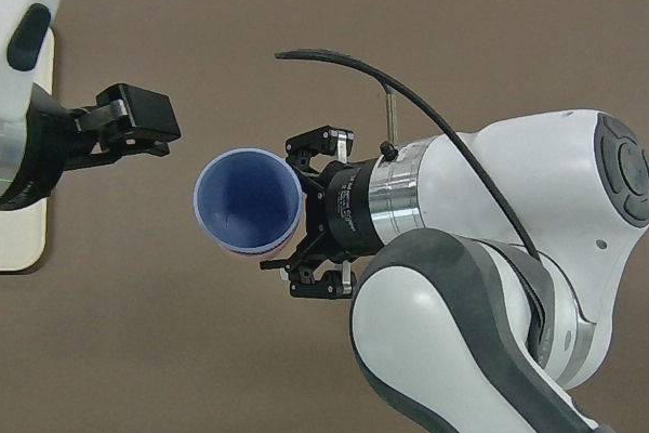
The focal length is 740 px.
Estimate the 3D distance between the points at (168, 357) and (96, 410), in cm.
9.9
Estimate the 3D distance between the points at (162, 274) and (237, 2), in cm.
33.7
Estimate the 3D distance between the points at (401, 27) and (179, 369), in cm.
48.0
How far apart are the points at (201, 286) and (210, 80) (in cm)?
24.6
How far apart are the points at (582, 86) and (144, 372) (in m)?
0.61
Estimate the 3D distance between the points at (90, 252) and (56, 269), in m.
0.04
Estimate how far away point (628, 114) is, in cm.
88.1
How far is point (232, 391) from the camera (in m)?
0.84
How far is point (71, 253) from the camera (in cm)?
85.3
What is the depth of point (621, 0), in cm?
88.9
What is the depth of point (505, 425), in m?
0.35
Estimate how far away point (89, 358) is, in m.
0.84
